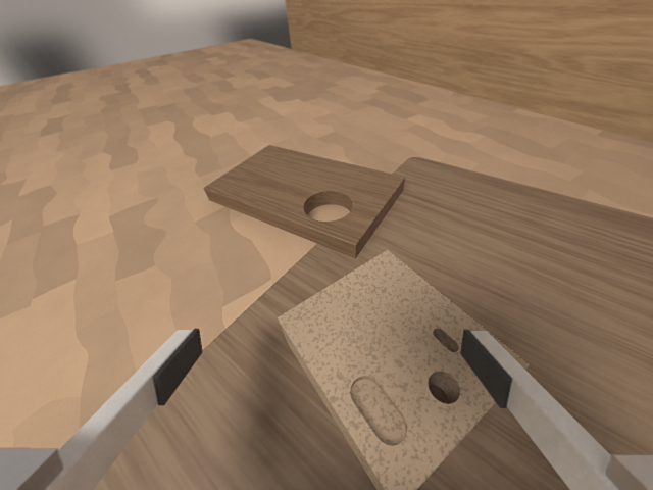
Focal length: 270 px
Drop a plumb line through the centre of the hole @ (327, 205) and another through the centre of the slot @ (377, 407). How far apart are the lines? Approximately 14.1 cm.
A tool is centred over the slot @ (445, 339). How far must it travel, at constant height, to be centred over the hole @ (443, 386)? Approximately 1.9 cm.
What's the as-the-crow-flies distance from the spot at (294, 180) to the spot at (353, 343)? Approximately 16.1 cm.
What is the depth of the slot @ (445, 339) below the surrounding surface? Approximately 0.6 cm.
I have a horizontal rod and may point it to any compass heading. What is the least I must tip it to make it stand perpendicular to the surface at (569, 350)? Approximately 90 deg.
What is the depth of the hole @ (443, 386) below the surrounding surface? Approximately 1.6 cm.
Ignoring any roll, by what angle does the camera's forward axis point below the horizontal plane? Approximately 46 deg.
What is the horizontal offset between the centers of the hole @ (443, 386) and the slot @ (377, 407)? Approximately 2.6 cm.
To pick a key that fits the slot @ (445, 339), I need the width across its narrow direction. Approximately 0.5 cm.
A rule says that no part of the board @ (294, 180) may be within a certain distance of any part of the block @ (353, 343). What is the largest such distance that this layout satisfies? Approximately 2.5 cm.
